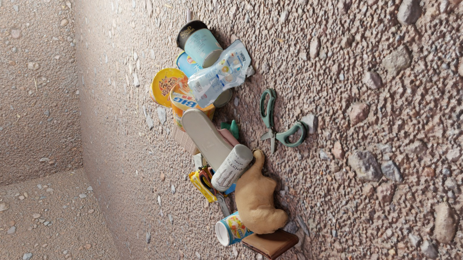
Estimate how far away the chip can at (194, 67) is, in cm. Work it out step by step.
Edges: (179, 54), (228, 102)
Physical size across the view ≈ 20.8 cm
Size in the image = √((228 − 179)² + (102 − 54)²) = 69 px
Focal length ≈ 330 px
Depth = focal length × physical size / size in the image = 330 × 20.8 / 69 = 99.5 cm
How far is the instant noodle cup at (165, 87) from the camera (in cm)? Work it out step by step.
Edges: (176, 68), (156, 103)
Physical size across the view ≈ 14.2 cm
Size in the image = √((176 − 156)² + (103 − 68)²) = 40 px
Depth = focal length × physical size / size in the image = 330 × 14.2 / 40 = 117.2 cm
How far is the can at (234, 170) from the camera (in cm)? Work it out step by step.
Edges: (248, 147), (216, 189)
Physical size across the view ≈ 14.5 cm
Size in the image = √((248 − 216)² + (189 − 147)²) = 53 px
Depth = focal length × physical size / size in the image = 330 × 14.5 / 53 = 90.3 cm
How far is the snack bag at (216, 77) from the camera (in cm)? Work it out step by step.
Edges: (193, 97), (248, 53)
Physical size across the view ≈ 19.0 cm
Size in the image = √((248 − 193)² + (97 − 53)²) = 70 px
Depth = focal length × physical size / size in the image = 330 × 19.0 / 70 = 89.6 cm
